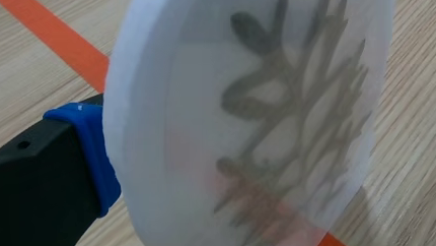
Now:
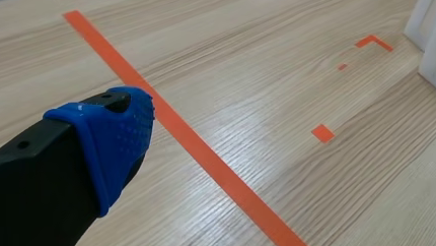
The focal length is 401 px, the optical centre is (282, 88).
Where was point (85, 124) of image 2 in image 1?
on the gripper
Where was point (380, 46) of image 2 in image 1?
out of view
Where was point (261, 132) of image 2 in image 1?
hidden
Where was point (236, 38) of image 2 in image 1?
out of view
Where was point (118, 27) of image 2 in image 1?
out of view
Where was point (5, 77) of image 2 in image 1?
out of view
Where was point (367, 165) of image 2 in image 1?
out of view
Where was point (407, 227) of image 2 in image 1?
out of view
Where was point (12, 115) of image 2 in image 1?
out of view
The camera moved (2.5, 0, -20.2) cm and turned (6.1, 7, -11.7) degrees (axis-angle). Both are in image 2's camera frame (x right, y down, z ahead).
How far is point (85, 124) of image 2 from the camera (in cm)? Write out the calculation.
Same point in image 1: it moves with the camera, so can't triangulate
Estimated depth ≈ 8.6 cm
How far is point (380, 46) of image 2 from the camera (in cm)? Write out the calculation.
Same point in image 1: out of view, so can't triangulate
Estimated depth ≈ 56.6 cm
